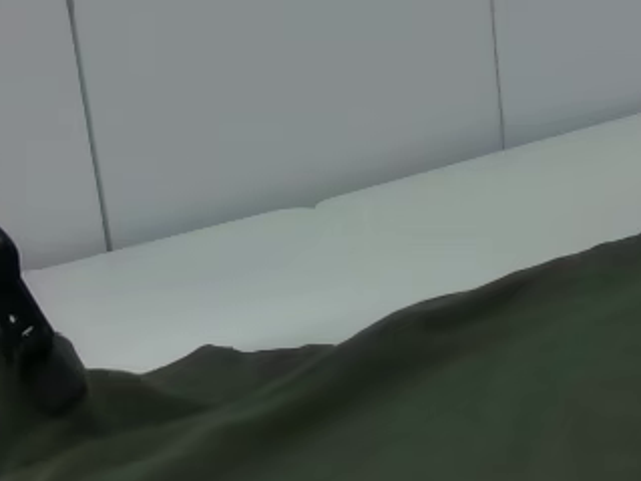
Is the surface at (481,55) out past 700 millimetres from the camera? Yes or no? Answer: Yes.
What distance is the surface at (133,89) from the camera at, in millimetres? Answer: About 908 millimetres.
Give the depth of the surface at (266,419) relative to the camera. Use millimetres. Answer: About 520 millimetres.
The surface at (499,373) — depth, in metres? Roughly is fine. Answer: About 0.56 metres.
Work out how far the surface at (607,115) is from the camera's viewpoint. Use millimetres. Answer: About 1163 millimetres.
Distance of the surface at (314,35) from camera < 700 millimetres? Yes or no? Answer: No.
